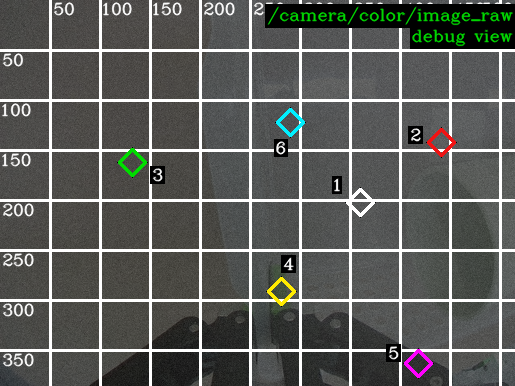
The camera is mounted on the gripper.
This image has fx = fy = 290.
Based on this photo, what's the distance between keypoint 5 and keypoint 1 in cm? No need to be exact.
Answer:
12 cm
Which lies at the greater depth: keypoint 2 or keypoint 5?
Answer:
keypoint 2
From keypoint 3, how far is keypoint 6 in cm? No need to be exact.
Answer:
9 cm
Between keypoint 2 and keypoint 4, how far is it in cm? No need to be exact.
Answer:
14 cm
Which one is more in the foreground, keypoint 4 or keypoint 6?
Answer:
keypoint 4
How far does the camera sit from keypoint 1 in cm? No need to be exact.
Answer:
18 cm
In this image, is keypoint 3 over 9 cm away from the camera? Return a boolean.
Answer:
true
